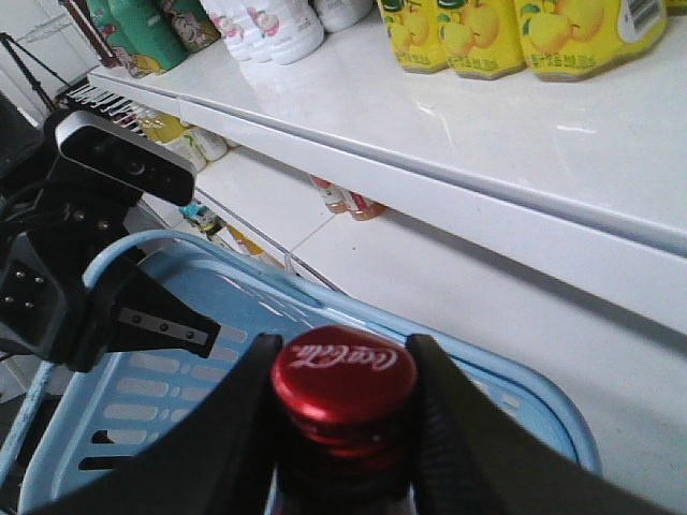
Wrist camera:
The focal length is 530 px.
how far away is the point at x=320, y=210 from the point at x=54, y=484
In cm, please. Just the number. 62.1
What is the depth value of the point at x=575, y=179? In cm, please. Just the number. 25.7
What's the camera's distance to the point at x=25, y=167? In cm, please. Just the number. 28.5
